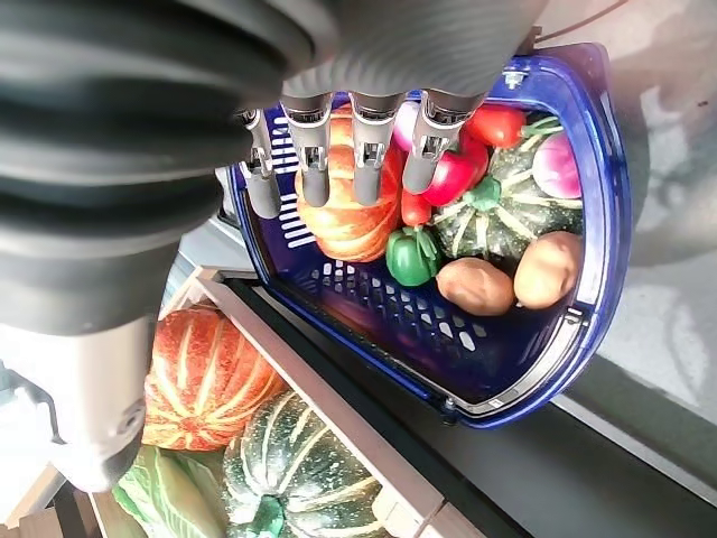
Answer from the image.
estimated depth of pixel <61, 456> = 0.070 meters
point-to-point distance pixel <705, 202>–pixel <440, 189> = 0.360 meters
camera-to-pixel <705, 202> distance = 0.462 meters
depth reading for pixel <195, 427> = 0.433 meters
estimated depth of pixel <559, 187> = 0.382 meters
3D dist pixel <559, 187> to pixel <61, 456> = 0.448 meters
range to pixel <475, 327> = 0.450 meters
point-to-point distance pixel <475, 327>–pixel <195, 427> = 0.368 meters
